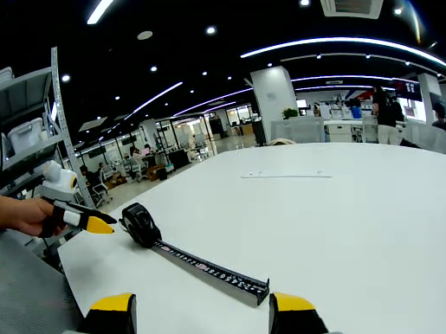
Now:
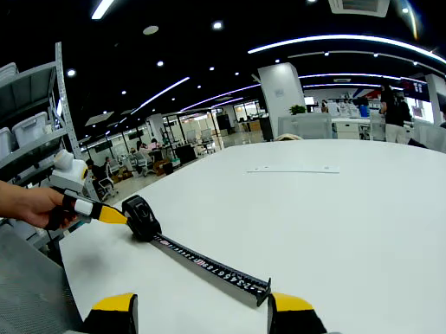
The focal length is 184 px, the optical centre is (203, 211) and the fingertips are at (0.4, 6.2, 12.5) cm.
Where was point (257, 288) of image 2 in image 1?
[257, 289]
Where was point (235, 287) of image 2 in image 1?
[236, 288]
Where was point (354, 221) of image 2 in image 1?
[347, 223]
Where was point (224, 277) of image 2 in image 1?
[225, 279]
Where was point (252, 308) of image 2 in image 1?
[253, 308]
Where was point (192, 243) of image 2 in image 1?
[191, 247]
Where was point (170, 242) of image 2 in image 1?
[171, 248]
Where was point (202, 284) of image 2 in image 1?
[203, 286]
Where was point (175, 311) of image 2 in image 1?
[175, 313]
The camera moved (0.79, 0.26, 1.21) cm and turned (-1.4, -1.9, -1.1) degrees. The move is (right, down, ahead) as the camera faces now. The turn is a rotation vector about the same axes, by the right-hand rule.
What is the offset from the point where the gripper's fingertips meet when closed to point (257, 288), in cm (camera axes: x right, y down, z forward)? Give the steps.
Match in image 1: (257, 289)
Lens distortion: too large to triangulate
Depth by eye: about 17.1 cm
Right of the camera: about 5.6 cm
Down from the camera: about 8.0 cm
Offset = (right, down, depth) - fingertips = (5.6, 8.0, 17.1) - (0.4, 6.2, 12.5) = (5.2, 1.8, 4.6) cm
Between the fingers? no
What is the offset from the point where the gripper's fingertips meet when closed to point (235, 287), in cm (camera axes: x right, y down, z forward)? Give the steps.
Match in image 1: (236, 288)
Lens distortion: small
Corrected for the turn = (236, 288) rotated by (1.4, 1.9, 1.1) degrees = (241, 284)
Shift in x = 241 - 235 = 6 px, too small to triangulate
Depth by eye: about 18.7 cm
Right of the camera: about 3.6 cm
Down from the camera: about 8.4 cm
Offset = (right, down, depth) - fingertips = (3.6, 8.4, 18.7) - (0.4, 6.2, 12.5) = (3.2, 2.2, 6.2) cm
Between the fingers? no
